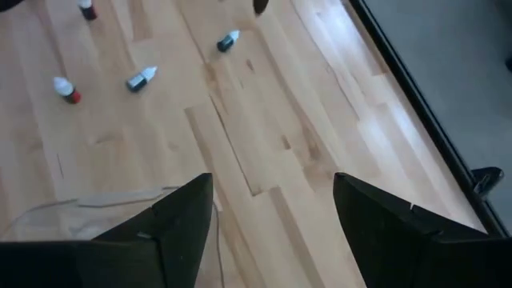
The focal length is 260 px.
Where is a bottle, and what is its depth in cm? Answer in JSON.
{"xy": [138, 82], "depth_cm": 35.8}
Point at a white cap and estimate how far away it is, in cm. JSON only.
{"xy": [62, 86], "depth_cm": 31.4}
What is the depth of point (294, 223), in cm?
36.8
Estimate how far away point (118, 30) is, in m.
0.394
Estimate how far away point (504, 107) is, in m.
1.696
